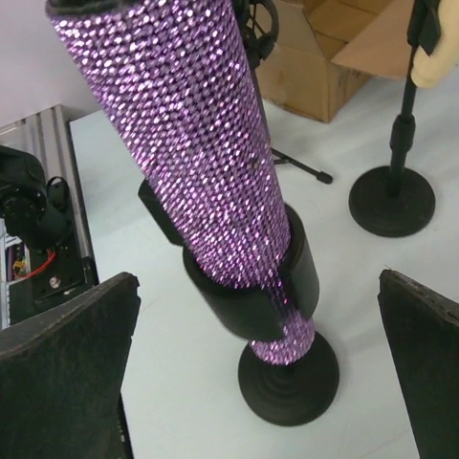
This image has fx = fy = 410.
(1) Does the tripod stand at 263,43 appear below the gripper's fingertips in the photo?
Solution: no
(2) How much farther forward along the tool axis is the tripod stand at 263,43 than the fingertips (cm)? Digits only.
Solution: 25.8
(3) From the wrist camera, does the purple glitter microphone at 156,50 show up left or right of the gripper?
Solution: left
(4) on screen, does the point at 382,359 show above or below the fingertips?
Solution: below
